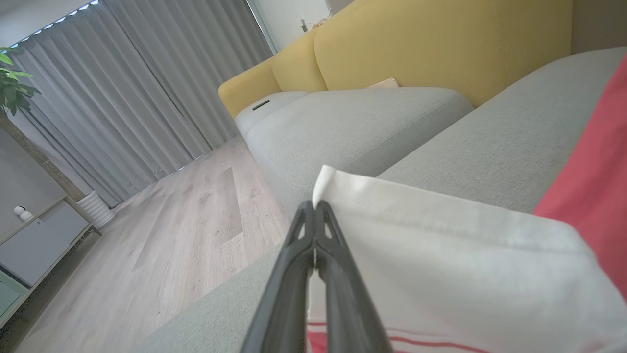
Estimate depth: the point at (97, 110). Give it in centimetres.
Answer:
Roughly 284 centimeters.
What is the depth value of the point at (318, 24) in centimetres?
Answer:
Roughly 182 centimeters.
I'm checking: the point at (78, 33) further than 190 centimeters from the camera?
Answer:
Yep.
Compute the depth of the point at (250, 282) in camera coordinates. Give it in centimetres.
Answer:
Roughly 34 centimeters.
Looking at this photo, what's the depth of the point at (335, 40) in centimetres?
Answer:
Roughly 116 centimeters.
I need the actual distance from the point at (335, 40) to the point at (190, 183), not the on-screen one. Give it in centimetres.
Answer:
Roughly 202 centimeters.
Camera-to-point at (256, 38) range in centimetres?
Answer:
Roughly 321 centimeters.
